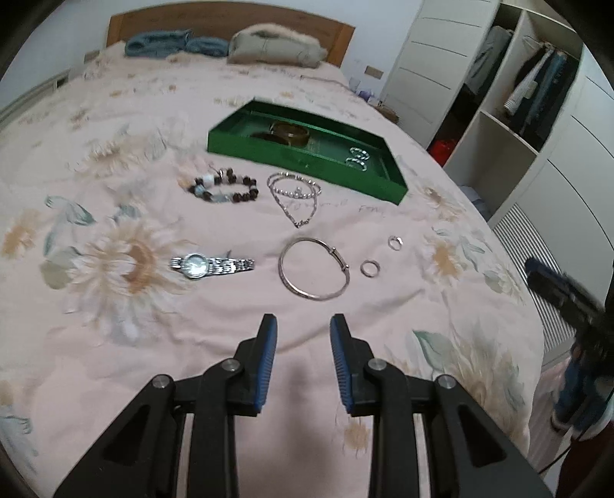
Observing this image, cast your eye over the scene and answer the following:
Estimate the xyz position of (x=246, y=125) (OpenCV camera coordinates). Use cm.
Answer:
(-10.7, -24.7, 37.9)

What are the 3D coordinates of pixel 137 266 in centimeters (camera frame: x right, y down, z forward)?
(-13.8, 0.7, 16.0)

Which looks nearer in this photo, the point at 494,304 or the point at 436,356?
the point at 436,356

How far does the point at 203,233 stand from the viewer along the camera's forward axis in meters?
0.205

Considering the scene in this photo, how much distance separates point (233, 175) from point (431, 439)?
29.0cm

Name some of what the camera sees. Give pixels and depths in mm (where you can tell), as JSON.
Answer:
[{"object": "silver bangle", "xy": [314, 268]}, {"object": "wardrobe", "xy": [518, 96]}, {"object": "silver watch", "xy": [211, 265], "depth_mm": 188}, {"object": "floral bedspread", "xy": [115, 153], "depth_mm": 234}, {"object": "beaded bracelet", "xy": [225, 188]}, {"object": "green tray", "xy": [292, 153], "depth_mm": 293}]

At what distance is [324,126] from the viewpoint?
1.474 feet

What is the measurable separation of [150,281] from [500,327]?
0.427 m

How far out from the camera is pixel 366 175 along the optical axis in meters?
0.307

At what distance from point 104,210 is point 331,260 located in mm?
250

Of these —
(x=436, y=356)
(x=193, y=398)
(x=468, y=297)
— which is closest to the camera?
(x=193, y=398)

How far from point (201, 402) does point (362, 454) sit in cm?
14.2

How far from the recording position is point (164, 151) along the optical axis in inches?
10.37

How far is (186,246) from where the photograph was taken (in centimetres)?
19.1

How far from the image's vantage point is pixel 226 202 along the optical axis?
9.37 inches

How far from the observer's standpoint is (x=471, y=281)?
0.273 m

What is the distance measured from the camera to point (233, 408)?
64 mm

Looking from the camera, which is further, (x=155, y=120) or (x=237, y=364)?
(x=155, y=120)
